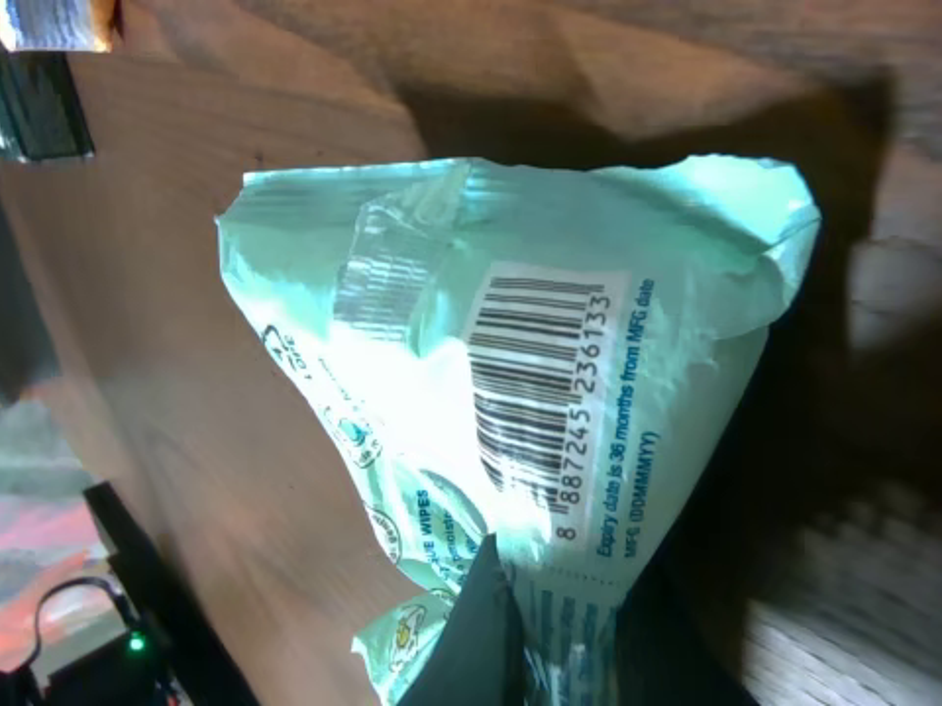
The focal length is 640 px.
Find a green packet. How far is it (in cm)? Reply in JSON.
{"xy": [511, 314], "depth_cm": 6.6}
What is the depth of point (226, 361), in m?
0.22
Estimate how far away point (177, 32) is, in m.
0.16
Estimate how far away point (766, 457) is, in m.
0.08
